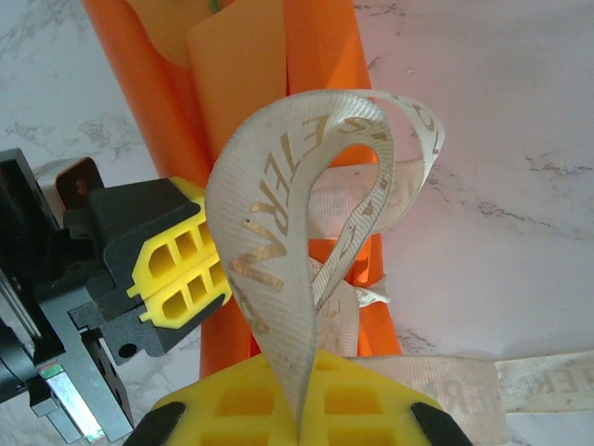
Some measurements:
far object point (478,111) vs point (40,137): point (40,137)
larger camera distance point (180,368) or point (445,268): point (180,368)
more remote of point (102,54) and point (142,269): point (102,54)
